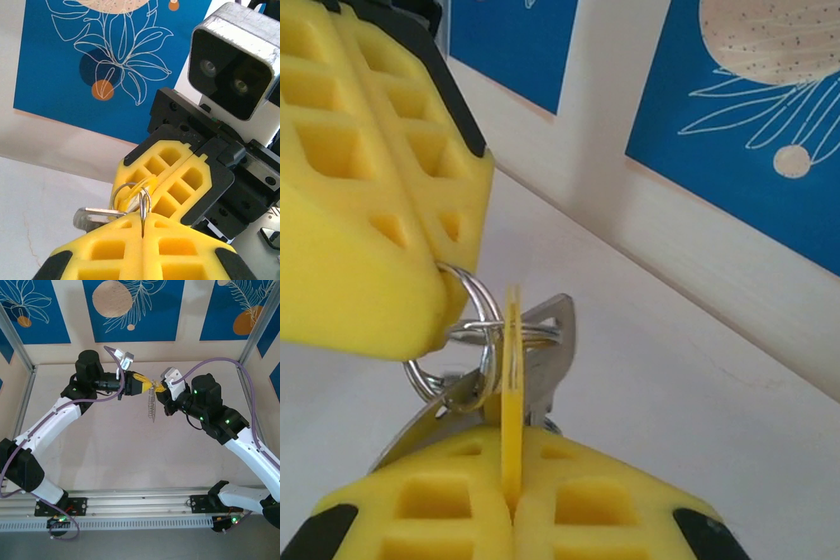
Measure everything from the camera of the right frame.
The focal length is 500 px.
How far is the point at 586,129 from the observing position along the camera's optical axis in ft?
2.27

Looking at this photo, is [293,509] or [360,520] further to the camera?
[293,509]

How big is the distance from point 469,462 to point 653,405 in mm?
499

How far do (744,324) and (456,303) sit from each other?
0.64m

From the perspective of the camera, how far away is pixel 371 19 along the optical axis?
0.10 m

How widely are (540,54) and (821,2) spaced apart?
1.152 feet

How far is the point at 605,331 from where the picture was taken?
0.61 meters

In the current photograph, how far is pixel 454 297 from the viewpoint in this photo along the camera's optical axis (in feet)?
0.24

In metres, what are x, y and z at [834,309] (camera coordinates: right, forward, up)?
(0.298, 0.574, -0.032)

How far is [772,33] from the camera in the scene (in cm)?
49.3

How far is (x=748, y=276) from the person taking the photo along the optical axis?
62.5 cm

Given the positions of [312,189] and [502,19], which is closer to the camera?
[312,189]

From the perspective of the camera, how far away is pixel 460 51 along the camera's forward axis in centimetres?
79.2

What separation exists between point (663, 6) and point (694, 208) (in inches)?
9.11

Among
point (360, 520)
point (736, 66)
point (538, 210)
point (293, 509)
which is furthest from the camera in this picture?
point (538, 210)

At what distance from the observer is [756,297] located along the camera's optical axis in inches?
24.84

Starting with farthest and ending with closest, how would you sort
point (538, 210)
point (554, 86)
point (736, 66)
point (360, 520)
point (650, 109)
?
1. point (538, 210)
2. point (554, 86)
3. point (650, 109)
4. point (736, 66)
5. point (360, 520)

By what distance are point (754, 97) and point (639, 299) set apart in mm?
269

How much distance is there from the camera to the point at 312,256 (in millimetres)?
66

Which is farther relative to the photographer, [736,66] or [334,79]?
[736,66]

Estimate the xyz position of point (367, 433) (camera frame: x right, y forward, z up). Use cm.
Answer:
(-18.4, 46.0, -14.7)

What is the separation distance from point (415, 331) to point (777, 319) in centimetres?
62.0

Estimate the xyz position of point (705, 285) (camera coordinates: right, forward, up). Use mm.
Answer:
(188, 673, -6)
